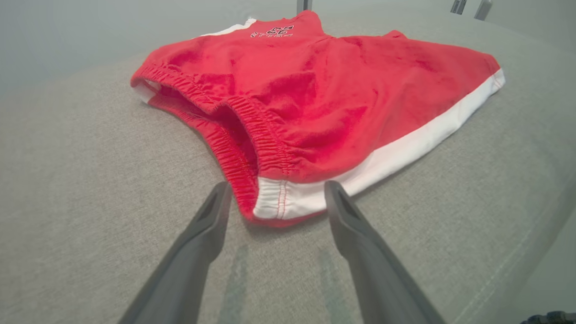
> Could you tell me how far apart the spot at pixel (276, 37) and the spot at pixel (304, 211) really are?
26 cm
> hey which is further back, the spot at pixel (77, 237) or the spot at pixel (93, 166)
The spot at pixel (93, 166)
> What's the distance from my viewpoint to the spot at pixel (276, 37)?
30 cm
